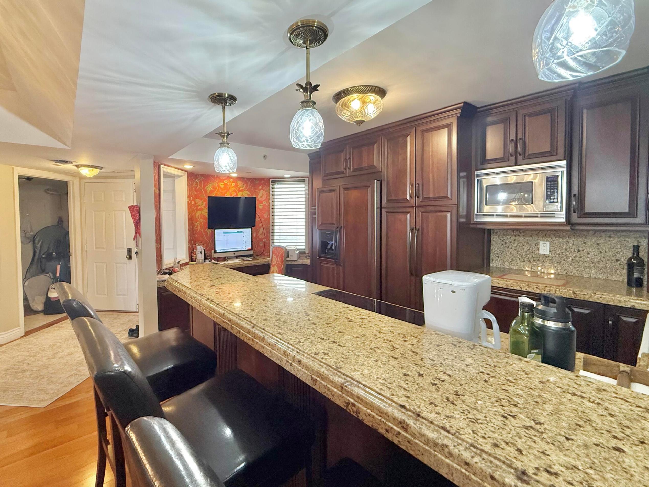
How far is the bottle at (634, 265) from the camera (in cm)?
220.1
